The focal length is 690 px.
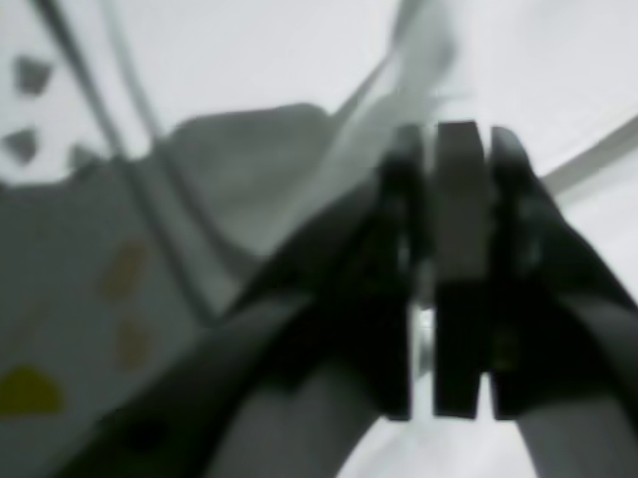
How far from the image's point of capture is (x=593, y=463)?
7.1cm

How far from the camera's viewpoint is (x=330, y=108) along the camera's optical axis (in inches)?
6.28

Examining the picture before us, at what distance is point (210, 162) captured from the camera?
0.157m

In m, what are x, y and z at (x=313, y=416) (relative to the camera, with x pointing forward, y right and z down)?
(0.087, 0.000, 0.022)

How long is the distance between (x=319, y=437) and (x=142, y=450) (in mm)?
30

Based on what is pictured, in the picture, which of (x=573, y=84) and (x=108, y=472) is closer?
(x=108, y=472)

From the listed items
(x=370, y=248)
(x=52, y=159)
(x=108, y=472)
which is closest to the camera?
(x=108, y=472)

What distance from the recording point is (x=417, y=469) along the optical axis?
17.2cm

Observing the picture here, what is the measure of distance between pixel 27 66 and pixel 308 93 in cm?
5.6

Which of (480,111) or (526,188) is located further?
(480,111)

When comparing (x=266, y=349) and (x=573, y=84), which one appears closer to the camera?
(x=266, y=349)

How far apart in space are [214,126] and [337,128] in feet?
0.089

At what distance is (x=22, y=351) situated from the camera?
0.511 feet

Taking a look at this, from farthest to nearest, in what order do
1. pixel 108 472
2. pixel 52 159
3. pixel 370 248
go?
pixel 52 159
pixel 370 248
pixel 108 472

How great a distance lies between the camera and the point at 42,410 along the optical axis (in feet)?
0.518

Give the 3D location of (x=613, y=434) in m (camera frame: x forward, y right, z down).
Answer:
(0.064, 0.029, 0.020)

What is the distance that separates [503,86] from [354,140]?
4.1 centimetres

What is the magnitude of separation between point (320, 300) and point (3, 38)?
0.328 feet

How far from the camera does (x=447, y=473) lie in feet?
0.569

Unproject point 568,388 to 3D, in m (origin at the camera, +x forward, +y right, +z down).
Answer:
(0.077, 0.030, 0.018)

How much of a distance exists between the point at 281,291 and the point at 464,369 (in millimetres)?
31

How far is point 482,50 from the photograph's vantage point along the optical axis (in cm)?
16.3

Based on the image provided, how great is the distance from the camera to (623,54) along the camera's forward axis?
0.169m
